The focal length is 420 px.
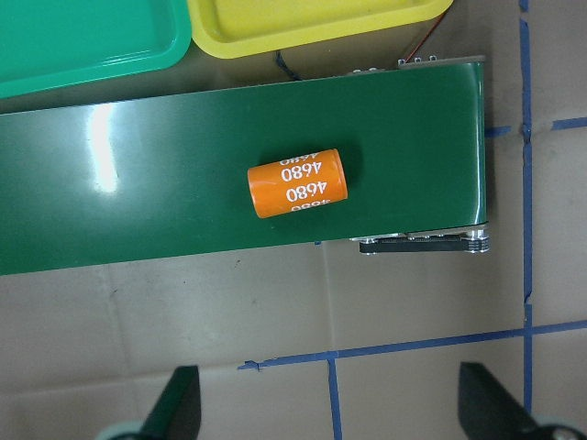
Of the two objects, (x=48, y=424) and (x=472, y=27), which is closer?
(x=472, y=27)

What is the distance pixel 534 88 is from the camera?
450 mm

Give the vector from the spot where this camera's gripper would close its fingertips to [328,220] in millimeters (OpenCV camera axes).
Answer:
(17, -57, 242)

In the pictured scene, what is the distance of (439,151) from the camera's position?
39.1 centimetres

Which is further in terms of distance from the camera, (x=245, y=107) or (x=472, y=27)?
(x=472, y=27)

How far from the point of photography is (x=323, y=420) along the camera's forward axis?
524 millimetres

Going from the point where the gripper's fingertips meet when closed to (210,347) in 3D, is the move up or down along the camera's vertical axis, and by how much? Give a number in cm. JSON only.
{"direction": "down", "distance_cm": 9.5}

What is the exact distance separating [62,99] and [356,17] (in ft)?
1.021

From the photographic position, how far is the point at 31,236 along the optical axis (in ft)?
1.295

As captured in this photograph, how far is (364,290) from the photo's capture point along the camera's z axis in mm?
491

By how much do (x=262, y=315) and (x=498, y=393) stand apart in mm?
391

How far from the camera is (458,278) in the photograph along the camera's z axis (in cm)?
49.1

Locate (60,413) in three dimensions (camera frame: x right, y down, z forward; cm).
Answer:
(-29.2, 24.1, 51.4)

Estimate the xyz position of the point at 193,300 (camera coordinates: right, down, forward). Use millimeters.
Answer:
(-122, 96, 488)

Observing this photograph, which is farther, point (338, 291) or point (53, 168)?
point (338, 291)

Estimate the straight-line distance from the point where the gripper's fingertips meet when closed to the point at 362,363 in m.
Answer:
0.375

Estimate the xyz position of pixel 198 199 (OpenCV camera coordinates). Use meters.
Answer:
(-0.093, -0.016, 0.394)

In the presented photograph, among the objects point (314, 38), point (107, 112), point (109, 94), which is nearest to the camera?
point (107, 112)

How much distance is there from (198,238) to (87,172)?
0.381 ft

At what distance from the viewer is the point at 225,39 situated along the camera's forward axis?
419 millimetres

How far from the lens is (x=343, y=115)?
38.3 centimetres

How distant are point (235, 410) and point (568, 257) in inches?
17.13

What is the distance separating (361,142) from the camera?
388 millimetres

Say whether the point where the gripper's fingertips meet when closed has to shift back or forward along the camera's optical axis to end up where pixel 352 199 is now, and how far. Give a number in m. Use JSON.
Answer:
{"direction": "forward", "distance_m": 0.239}

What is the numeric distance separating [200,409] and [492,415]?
95mm

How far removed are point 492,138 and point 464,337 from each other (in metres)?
0.235

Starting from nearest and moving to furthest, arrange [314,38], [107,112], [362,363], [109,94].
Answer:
[107,112]
[314,38]
[109,94]
[362,363]
